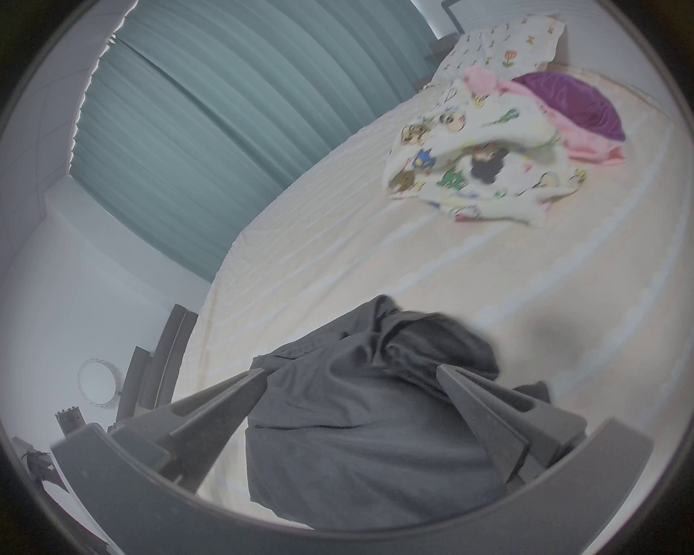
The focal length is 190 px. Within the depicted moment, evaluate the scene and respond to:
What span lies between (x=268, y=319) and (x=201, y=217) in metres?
1.875

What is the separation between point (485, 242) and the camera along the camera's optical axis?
6.66 inches

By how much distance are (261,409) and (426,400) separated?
22.2cm

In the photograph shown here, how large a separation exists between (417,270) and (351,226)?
0.588ft

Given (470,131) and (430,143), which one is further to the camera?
(430,143)

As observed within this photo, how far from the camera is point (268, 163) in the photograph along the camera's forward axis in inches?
50.07

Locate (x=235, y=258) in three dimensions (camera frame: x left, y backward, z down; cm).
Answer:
(59.4, -91.6, -10.8)

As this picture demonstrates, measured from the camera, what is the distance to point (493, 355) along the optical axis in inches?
4.56

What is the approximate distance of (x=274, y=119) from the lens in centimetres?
103.2

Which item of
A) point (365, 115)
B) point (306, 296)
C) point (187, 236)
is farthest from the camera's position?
point (187, 236)

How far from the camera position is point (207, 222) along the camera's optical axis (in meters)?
1.577

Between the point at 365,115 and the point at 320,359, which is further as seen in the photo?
the point at 365,115

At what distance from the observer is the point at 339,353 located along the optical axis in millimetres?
179

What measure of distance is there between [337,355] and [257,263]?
0.523 meters

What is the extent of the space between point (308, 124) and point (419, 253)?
143.0 centimetres

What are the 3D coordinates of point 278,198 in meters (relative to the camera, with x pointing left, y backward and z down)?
(0.427, -1.093, -0.504)

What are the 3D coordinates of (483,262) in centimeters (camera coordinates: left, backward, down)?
(-13.7, -16.2, -1.6)

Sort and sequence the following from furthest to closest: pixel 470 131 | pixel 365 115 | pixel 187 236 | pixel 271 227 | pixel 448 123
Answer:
pixel 187 236 → pixel 365 115 → pixel 271 227 → pixel 448 123 → pixel 470 131

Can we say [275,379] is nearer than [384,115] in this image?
Yes

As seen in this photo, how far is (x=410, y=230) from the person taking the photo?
0.247 metres

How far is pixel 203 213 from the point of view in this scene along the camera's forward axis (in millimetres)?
1499

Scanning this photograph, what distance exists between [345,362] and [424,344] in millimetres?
77

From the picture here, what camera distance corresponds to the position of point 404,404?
0.426 feet
